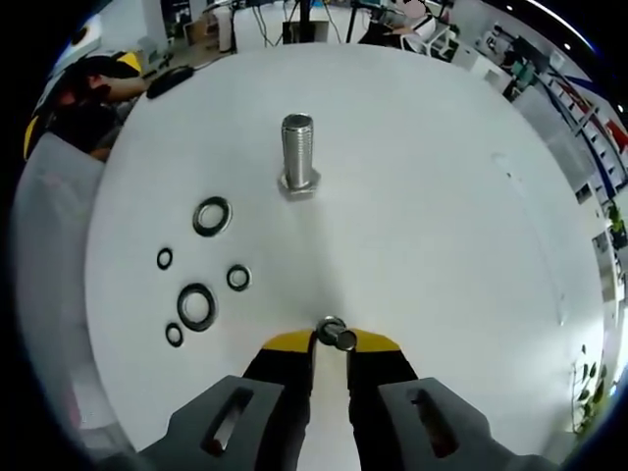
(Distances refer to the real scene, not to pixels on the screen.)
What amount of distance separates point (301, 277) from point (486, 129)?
40.7 cm

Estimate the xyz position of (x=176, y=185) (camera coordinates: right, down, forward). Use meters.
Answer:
(-0.140, -0.052, 0.159)

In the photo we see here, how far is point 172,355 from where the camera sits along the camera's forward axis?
0.351 ft

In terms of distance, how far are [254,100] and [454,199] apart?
260 millimetres

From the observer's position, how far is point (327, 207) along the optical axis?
0.159 m

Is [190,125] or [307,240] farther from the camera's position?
[190,125]

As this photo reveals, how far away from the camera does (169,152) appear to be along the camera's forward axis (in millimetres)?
175

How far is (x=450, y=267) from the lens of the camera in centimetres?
14.9

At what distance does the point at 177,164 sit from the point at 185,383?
0.666 ft

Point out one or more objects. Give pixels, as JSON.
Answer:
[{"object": "small bolt", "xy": [335, 335]}]

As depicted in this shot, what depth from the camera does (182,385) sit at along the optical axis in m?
0.099

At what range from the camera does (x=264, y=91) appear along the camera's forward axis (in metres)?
0.221

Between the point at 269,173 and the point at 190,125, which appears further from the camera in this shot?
the point at 190,125

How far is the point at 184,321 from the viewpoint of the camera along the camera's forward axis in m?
0.119

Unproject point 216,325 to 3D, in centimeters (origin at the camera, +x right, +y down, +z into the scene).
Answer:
(-7.3, 5.8, 12.1)

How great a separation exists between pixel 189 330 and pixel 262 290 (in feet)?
0.211

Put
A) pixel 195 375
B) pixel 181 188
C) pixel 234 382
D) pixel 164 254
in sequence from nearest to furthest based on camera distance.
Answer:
pixel 234 382
pixel 195 375
pixel 164 254
pixel 181 188

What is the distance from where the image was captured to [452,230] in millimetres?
163
